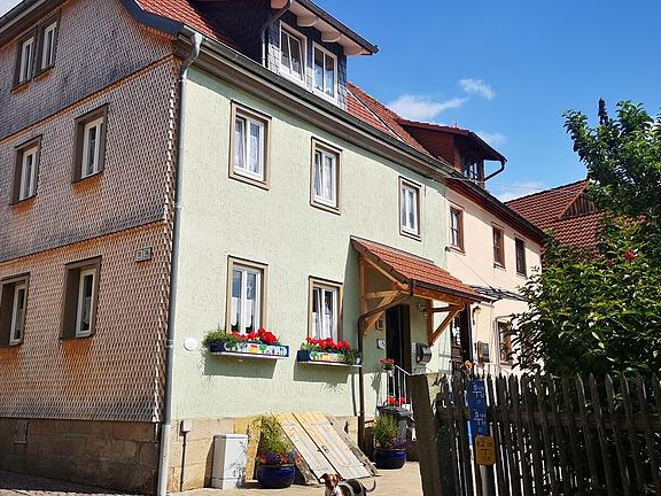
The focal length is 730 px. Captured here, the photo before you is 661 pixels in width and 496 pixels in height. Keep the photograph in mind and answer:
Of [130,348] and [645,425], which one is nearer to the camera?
[645,425]

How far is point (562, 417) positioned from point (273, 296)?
730 cm

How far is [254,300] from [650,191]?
629 centimetres

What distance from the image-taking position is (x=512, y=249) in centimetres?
2381

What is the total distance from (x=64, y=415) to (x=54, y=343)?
1.32 metres

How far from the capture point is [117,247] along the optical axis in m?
11.7

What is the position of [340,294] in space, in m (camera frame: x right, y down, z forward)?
(0.18, 0.90, 14.08)

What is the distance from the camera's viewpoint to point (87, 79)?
13.4 meters

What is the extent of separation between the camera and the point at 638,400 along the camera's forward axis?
5.33 metres

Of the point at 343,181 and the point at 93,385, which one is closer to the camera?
the point at 93,385

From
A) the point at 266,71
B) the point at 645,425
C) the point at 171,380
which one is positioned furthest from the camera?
the point at 266,71

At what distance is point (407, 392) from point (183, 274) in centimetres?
623

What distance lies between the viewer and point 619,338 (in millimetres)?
6064

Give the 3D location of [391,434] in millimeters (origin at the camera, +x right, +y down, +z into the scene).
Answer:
(1107, 3377, 13216)

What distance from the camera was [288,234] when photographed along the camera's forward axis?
13.1 m

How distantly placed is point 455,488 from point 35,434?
8398 millimetres

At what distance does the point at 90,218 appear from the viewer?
40.7 feet

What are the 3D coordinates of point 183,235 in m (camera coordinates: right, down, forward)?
(-2.25, -0.18, 11.01)

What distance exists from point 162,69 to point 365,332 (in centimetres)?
626

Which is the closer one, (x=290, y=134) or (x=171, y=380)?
(x=171, y=380)

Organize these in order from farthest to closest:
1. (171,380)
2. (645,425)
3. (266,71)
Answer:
(266,71) → (171,380) → (645,425)

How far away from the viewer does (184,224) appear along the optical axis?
11.1 metres

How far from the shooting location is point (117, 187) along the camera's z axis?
12084mm
